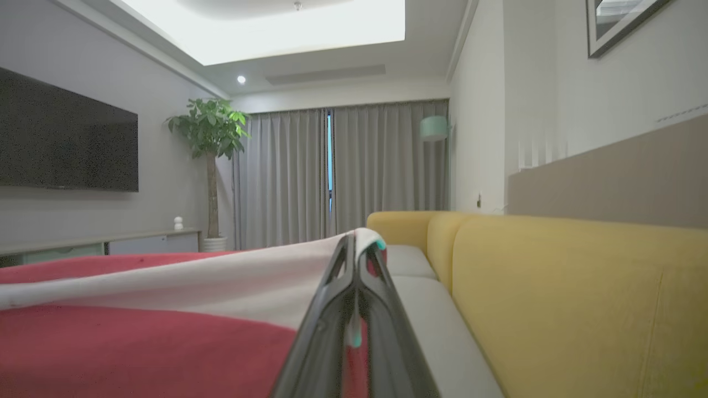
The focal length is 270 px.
Operator: what is distance of pixel (x=636, y=55) to the camera
Robot: 899 mm
Operator: I'd like the distance from the camera to pixel (x=601, y=211).
Robot: 763 mm
Operator: Checking: how far is pixel (x=498, y=74) from my camera right now?
Robot: 1589 mm
Operator: depth of pixel (x=71, y=163)
Robot: 1893 mm
Operator: Can you tell if pixel (x=543, y=190) is more than 2400 mm away from the camera?
Robot: No
Operator: Please tell me the depth of pixel (x=318, y=179) as seen from the camera.
Robot: 3672 mm
Operator: How far is pixel (x=636, y=55) away from pixel (x=543, y=190)?
Robot: 553 mm
Operator: what depth is pixel (x=634, y=361) at
Robot: 292 mm
